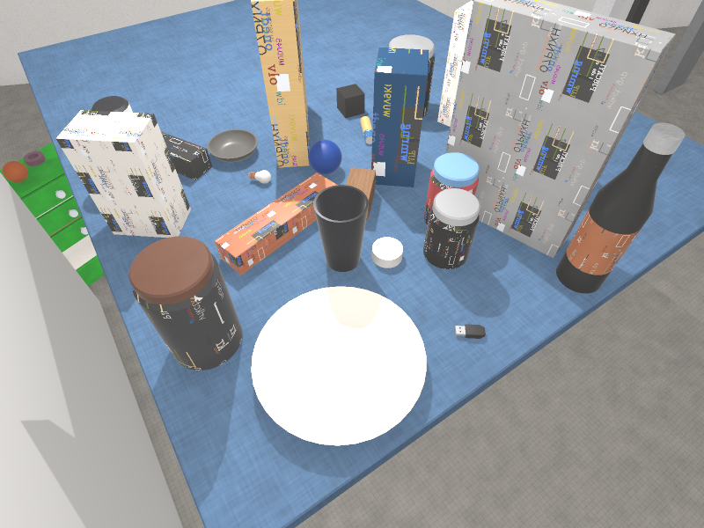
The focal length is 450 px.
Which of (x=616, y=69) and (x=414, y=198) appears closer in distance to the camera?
(x=616, y=69)

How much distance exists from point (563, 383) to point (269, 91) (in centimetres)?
131.4

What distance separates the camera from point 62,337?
101.3 centimetres

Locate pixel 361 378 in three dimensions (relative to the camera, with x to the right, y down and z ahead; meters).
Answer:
(0.011, 0.134, 0.519)

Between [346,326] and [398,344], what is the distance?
0.07 meters

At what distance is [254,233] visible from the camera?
0.62m

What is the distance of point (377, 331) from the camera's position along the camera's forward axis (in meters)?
0.56

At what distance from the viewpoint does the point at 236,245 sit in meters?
0.61

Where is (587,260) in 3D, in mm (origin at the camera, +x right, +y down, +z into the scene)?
(294, -5, 557)

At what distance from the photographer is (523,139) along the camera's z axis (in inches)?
21.92

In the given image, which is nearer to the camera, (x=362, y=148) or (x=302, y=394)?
(x=302, y=394)

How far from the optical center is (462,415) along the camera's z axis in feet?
4.58

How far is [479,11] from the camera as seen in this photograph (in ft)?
1.63

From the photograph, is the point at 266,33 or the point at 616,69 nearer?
the point at 616,69

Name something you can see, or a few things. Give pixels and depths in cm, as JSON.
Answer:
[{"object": "bulb", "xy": [260, 176], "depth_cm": 73.3}, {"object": "USB stick", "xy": [470, 331], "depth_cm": 55.2}, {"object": "battery", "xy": [367, 129], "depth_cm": 81.6}, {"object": "box", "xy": [546, 109], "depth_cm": 51.5}]

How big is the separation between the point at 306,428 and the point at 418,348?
0.16 meters

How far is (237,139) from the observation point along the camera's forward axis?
816 millimetres

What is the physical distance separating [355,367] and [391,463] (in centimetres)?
91.4
